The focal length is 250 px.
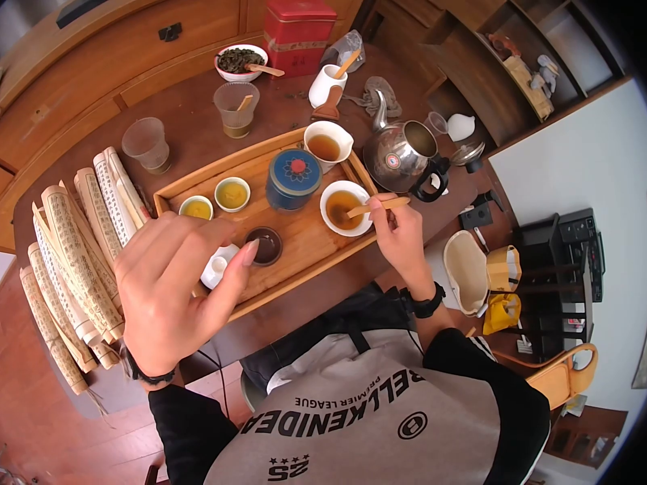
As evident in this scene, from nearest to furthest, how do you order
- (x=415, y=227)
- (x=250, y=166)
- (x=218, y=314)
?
(x=218, y=314) → (x=415, y=227) → (x=250, y=166)

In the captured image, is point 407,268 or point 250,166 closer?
point 407,268

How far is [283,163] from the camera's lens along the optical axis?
0.33m

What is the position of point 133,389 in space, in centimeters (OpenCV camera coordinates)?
(-34.7, 27.6, 30.0)

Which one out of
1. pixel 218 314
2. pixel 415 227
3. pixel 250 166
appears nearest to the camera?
pixel 218 314

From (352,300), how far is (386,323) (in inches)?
3.91

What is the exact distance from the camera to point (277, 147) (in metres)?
0.42

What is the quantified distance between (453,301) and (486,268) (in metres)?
0.27

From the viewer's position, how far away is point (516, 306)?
4.098 ft

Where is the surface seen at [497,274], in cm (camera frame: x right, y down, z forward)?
(91.4, 15.2, 105.6)

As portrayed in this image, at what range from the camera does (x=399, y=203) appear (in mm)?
327

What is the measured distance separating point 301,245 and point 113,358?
41.1 cm

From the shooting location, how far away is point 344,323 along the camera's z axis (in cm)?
49.6

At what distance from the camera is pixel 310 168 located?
0.34 meters

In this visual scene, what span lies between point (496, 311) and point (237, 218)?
4.915ft

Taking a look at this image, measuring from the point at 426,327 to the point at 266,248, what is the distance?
30.6 cm

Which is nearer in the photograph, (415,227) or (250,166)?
(415,227)

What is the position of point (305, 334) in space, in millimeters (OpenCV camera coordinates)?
(-36, 205, 527)

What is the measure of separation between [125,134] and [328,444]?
1.808 feet

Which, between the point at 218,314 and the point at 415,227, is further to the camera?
the point at 415,227

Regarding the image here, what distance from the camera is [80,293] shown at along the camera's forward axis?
231 mm

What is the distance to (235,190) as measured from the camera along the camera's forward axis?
39.9cm

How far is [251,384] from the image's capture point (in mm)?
507
